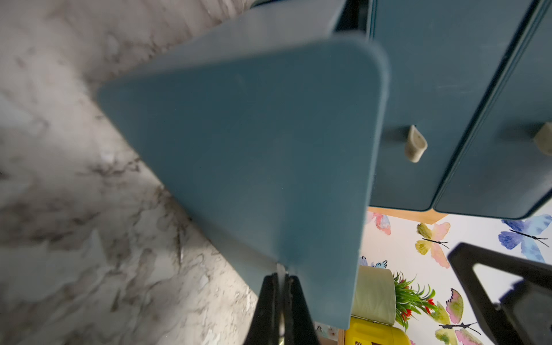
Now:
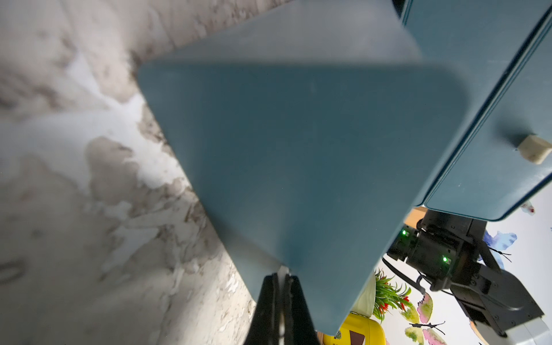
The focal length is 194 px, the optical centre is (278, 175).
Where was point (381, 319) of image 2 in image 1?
[405, 326]
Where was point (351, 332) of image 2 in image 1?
[373, 344]
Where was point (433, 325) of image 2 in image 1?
[466, 325]
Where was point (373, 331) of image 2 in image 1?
[398, 340]
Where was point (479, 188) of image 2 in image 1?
[494, 187]
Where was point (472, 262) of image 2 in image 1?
moved
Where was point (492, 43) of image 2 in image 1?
[483, 25]
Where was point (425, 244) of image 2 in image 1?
moved
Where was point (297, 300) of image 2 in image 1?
on the gripper
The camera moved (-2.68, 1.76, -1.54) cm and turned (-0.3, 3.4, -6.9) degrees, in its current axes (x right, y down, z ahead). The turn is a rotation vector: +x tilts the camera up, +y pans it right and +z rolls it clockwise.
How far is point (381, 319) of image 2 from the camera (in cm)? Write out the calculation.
Same point in image 1: (405, 326)
Lens distortion: small, but non-square pixels can throw off triangulation
Depth ≈ 41.4 cm
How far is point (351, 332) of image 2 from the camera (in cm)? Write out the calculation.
Same point in image 1: (373, 344)
Lens distortion: small, but non-square pixels can throw off triangulation
Depth ≈ 38.9 cm
